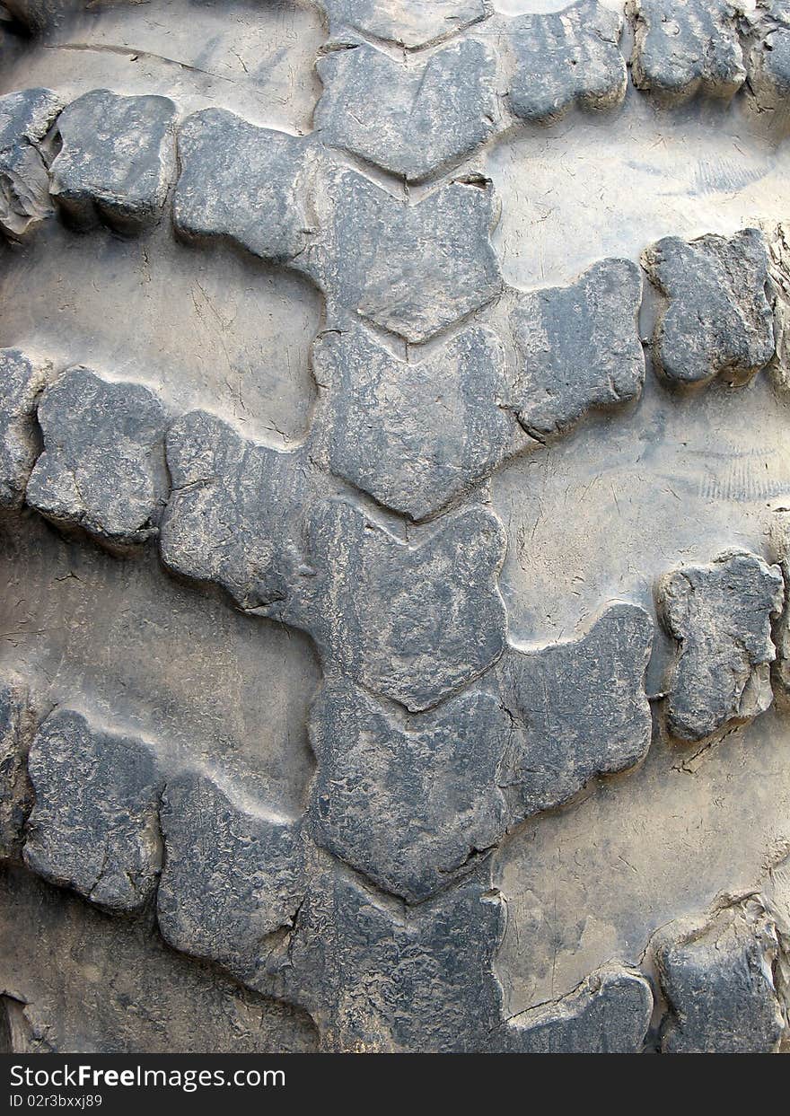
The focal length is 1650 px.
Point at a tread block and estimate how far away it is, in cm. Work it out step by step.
Position in the image: (408, 786)
Edges: (312, 716), (491, 845)
Size in pixels = √((491 − 312)² + (845 − 716)²) = 221 px
Real size ≈ 8.5 cm
Depth = focal length × real size ÷ size in pixels = 1650 × 8.5 ÷ 221 = 63.5 cm
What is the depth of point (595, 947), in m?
0.655
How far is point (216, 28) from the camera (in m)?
0.724
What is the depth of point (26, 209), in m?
0.695
